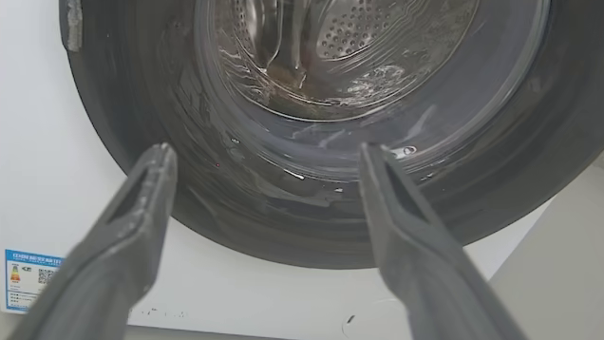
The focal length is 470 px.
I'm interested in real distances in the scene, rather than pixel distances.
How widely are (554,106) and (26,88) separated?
0.488m

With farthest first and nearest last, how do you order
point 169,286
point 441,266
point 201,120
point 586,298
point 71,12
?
point 586,298, point 169,286, point 201,120, point 71,12, point 441,266

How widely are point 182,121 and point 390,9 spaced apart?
228mm

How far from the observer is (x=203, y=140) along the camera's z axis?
0.442 m

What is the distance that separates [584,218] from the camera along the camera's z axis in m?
1.320

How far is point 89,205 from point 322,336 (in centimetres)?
38.5

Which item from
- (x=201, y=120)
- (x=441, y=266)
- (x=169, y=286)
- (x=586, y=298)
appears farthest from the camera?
(x=586, y=298)

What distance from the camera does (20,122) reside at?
425mm

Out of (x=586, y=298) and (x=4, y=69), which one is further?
(x=586, y=298)

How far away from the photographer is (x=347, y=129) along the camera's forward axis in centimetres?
51.4

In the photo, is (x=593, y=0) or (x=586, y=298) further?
(x=586, y=298)

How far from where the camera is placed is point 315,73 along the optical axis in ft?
1.595

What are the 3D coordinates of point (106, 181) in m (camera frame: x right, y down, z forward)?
(-0.202, 0.012, 0.478)

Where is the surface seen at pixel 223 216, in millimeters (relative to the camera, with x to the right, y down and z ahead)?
(-79, 46, 477)

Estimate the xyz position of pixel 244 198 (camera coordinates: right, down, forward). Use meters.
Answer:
(-0.058, 0.029, 0.475)

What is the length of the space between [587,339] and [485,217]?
2.037ft

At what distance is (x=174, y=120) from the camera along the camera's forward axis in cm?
42.2

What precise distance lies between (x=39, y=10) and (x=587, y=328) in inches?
42.16

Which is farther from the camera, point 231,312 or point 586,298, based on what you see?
point 586,298

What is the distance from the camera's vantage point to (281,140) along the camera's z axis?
0.484m

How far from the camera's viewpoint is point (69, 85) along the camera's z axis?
40.4cm

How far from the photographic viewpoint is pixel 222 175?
18.15 inches

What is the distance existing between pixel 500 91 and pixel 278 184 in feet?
0.772
